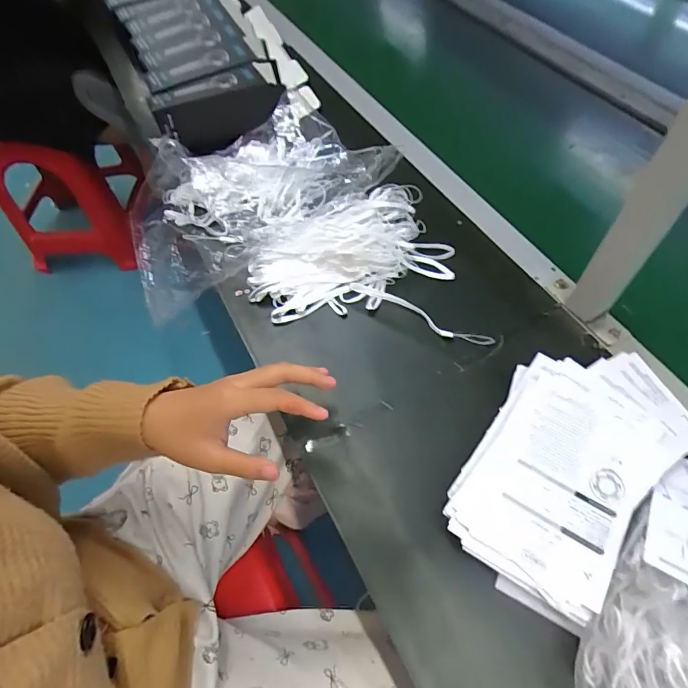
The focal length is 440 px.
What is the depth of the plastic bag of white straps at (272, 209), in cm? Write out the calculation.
Opposite edges: (134, 248), (449, 248)
True span ≈ 37.3 cm
Apparent span = 449 - 134 = 315 px
Depth = focal length · true span / apparent span = 440 · 37.3 / 315 = 52.1 cm
